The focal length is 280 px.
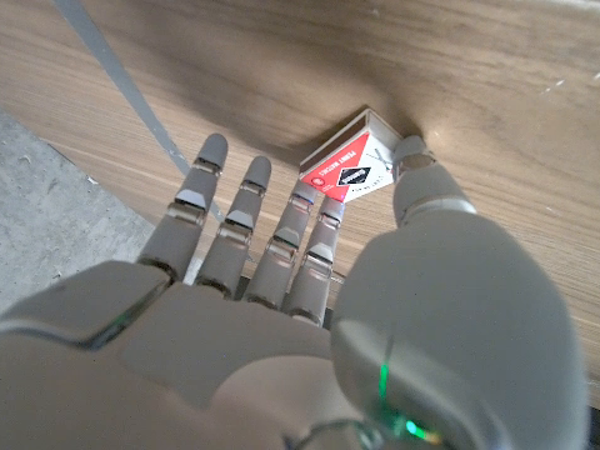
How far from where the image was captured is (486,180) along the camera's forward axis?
0.462ft

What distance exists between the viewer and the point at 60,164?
0.36 meters

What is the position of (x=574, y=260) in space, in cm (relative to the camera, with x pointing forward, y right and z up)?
(17.5, 16.7, -2.0)

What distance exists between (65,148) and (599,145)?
17.67 inches

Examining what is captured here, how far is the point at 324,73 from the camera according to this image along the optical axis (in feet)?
0.39

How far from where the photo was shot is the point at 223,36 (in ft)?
0.40

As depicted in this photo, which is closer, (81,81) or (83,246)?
(81,81)

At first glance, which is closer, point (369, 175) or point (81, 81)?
point (369, 175)

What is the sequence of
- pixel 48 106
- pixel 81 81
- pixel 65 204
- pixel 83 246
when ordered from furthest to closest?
pixel 83 246, pixel 65 204, pixel 48 106, pixel 81 81

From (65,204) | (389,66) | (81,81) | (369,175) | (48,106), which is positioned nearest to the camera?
(389,66)

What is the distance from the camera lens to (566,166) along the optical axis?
4.69 inches

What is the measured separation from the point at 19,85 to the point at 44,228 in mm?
207

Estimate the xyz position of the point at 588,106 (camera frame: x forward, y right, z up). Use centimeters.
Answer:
(9.7, 9.6, 3.6)

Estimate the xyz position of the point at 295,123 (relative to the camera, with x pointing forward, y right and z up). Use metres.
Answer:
(0.151, -0.003, 0.050)

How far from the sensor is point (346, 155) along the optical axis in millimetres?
131

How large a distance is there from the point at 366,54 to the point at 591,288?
218 mm

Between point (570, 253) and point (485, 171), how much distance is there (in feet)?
0.29

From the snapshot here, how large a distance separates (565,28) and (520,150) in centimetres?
4.8

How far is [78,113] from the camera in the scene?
23.0 cm

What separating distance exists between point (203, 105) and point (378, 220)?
141mm

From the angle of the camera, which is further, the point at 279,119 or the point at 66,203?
the point at 66,203

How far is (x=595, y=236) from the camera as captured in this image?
0.491 feet

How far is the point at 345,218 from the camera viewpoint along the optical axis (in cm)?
23.2
